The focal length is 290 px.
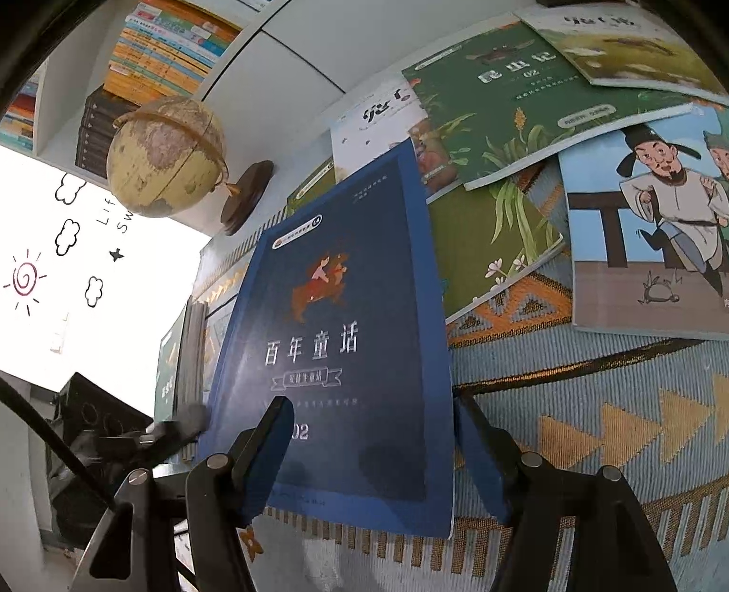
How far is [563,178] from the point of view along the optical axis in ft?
0.350

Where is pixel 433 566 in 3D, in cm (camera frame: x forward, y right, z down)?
(8.6, 3.1, 12.0)

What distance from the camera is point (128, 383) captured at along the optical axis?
114.6 centimetres

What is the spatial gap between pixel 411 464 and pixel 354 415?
37 millimetres

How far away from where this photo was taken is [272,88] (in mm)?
346

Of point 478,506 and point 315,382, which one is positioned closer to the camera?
point 478,506

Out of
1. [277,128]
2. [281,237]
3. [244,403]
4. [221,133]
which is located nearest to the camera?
[244,403]

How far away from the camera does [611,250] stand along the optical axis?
0.275 feet

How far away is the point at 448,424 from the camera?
10.0 cm

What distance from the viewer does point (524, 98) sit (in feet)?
0.413

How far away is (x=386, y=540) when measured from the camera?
0.107 meters

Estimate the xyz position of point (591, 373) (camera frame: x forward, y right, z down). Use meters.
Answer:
(0.082, 0.085, 0.026)

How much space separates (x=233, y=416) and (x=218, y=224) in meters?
0.476

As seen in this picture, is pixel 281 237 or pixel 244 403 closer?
pixel 244 403

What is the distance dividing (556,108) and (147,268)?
74.41 inches

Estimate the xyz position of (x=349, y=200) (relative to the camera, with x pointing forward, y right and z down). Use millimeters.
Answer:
(202, -10, -69)

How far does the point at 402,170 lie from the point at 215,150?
10.81 inches

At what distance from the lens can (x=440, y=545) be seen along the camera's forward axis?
90mm

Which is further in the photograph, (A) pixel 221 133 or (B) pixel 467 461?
(A) pixel 221 133

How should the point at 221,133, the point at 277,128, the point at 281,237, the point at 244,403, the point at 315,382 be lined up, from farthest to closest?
the point at 277,128 → the point at 221,133 → the point at 281,237 → the point at 244,403 → the point at 315,382

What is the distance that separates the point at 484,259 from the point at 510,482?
94 millimetres

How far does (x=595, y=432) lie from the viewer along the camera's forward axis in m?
0.073

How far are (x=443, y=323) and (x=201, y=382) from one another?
32.7 centimetres
